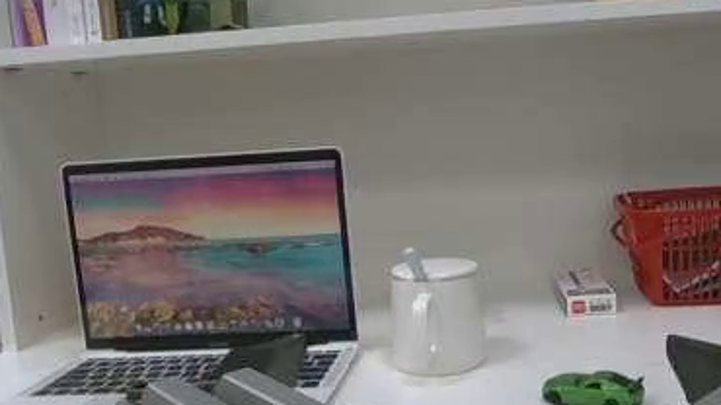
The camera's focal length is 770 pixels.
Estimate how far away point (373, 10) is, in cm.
104.1
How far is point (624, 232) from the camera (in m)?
0.950
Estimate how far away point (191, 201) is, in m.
0.787
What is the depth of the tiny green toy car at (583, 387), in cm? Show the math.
True span ≈ 8.0 cm
Edge pixels: (545, 382), (641, 396)
Apparent span = sqrt((641 - 545)^2 + (396 - 382)^2) = 97 px
Distance from the camera = focal length * true span / apparent span = 770 * 8.0 / 97 = 63.5 cm
